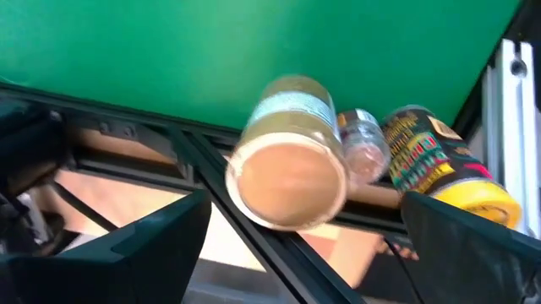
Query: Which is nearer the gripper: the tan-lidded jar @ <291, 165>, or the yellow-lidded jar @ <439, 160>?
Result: The tan-lidded jar
